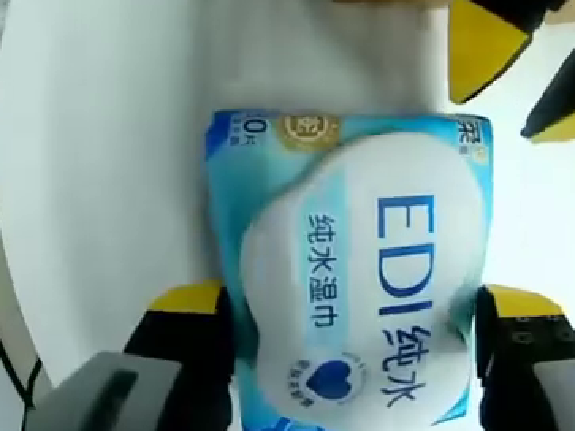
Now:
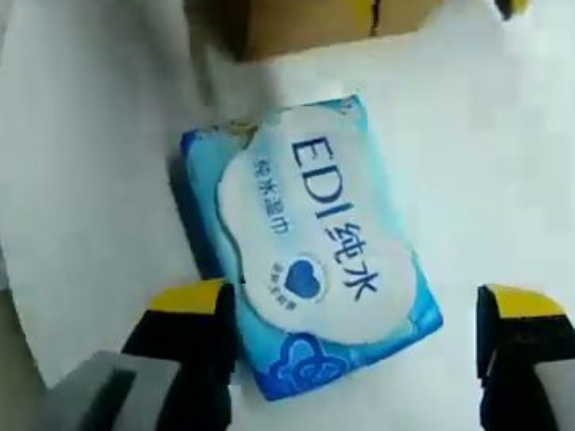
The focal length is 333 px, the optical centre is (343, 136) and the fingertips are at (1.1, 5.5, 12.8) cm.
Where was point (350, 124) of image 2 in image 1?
[468, 171]
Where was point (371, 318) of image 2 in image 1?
[397, 423]
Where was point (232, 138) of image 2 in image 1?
[286, 155]
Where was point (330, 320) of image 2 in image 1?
[348, 420]
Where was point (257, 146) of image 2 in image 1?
[325, 188]
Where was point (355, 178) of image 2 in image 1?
[450, 260]
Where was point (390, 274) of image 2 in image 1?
[437, 383]
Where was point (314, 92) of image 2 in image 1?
[427, 77]
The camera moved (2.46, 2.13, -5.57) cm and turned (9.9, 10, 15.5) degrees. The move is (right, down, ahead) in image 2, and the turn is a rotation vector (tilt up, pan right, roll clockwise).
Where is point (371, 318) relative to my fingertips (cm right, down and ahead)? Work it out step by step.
Match in image 1: (397, 423)
Lens distortion: too large to triangulate
Depth ≈ 14.1 cm
Right of the camera ≈ 1.3 cm
Down from the camera ≈ 8.7 cm
From the fingertips = (right, down, depth) - fingertips = (1.3, 8.7, 14.1) - (1.1, 5.5, 12.8) = (0.2, 3.2, 1.3) cm
Is that point where the fingertips would close? no
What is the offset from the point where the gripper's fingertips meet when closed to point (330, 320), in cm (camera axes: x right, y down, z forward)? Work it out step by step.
Match in image 1: (348, 420)
Lens distortion: too large to triangulate
Depth ≈ 13.5 cm
Right of the camera ≈ -0.6 cm
Down from the camera ≈ 8.4 cm
From the fingertips = (right, down, depth) - fingertips = (-0.6, 8.4, 13.5) - (1.1, 5.5, 12.8) = (-1.7, 2.9, 0.7) cm
Is that point where the fingertips would close? no
